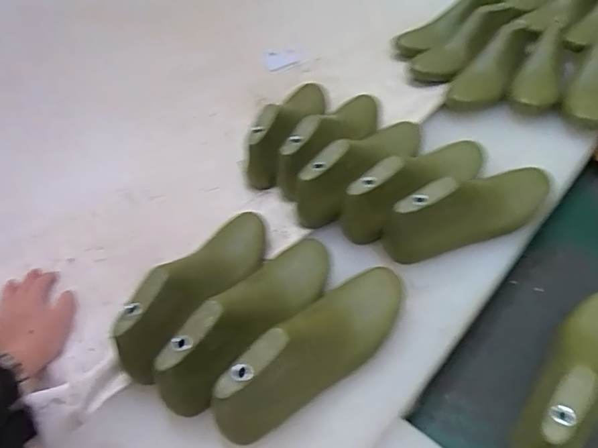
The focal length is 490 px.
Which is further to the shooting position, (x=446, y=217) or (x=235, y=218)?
(x=235, y=218)

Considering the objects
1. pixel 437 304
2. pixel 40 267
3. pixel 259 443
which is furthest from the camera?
pixel 40 267

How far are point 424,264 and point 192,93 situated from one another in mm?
565

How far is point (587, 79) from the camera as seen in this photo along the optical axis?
30.90 inches

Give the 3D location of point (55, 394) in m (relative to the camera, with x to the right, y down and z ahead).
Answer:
(-0.249, 0.174, 0.505)

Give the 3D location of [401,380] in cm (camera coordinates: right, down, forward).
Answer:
(10.7, 16.2, 51.3)

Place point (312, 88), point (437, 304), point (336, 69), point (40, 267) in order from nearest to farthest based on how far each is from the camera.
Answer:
1. point (437, 304)
2. point (40, 267)
3. point (312, 88)
4. point (336, 69)

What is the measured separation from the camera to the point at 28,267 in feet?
2.113

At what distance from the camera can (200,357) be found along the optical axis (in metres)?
0.469

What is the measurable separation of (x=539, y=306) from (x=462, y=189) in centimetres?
19.3

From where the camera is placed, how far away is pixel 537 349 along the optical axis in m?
0.591

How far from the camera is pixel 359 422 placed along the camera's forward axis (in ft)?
1.579

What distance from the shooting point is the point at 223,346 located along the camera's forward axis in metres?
0.486

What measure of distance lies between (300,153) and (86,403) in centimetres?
39.1

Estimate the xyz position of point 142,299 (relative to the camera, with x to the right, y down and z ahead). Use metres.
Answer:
(-0.157, 0.076, 0.495)

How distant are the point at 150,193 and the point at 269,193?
0.181 m

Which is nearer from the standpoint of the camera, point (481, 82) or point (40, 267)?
point (40, 267)

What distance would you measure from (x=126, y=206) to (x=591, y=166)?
2.310 feet

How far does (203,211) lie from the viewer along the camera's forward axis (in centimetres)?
69.0

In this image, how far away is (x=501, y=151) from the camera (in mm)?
778

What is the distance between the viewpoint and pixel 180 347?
46.2 centimetres

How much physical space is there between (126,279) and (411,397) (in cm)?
37.1
